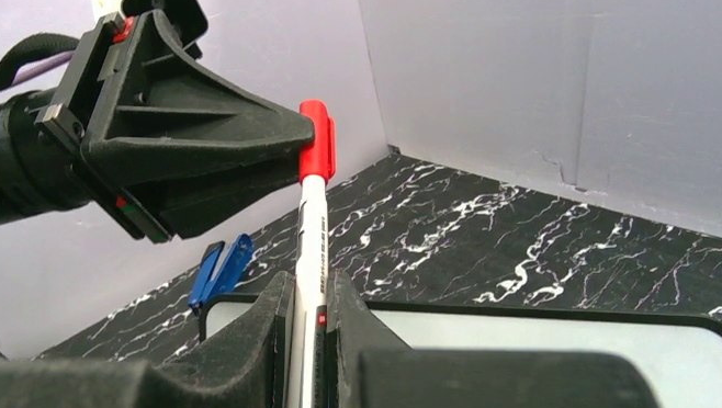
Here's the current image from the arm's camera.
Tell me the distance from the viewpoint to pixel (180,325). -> Somewhere near 59.5 cm.
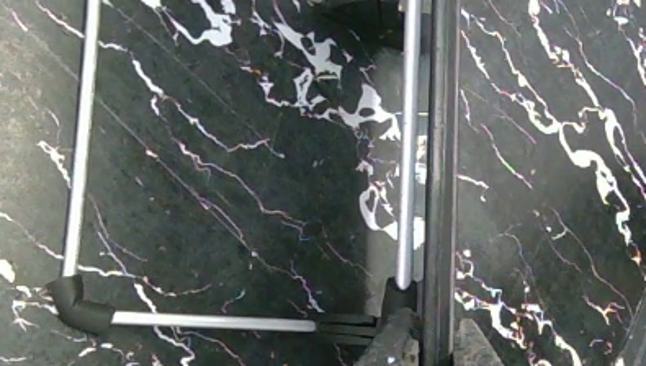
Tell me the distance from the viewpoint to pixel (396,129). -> Somewhere near 37.1 cm.
